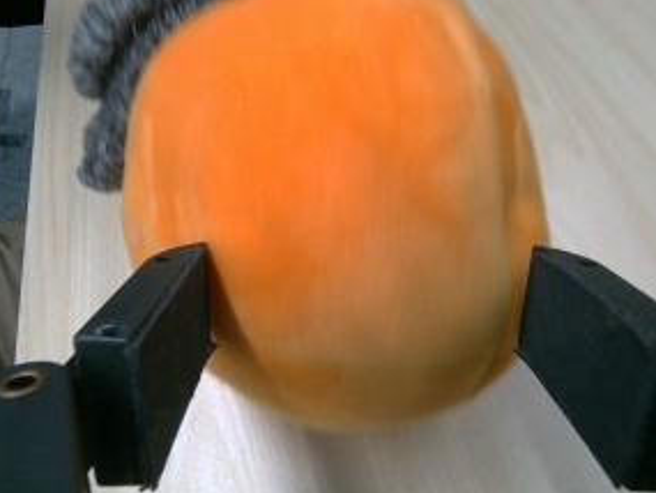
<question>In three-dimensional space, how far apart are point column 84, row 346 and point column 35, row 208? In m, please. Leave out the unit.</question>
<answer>0.206</answer>
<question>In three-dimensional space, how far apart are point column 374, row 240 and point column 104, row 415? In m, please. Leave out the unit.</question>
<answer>0.054</answer>
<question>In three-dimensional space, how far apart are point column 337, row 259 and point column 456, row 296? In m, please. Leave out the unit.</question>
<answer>0.024</answer>
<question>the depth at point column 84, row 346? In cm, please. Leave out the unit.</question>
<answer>6.4</answer>
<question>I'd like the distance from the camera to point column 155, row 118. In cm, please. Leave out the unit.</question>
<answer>12.6</answer>
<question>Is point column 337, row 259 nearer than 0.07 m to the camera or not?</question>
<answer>no</answer>
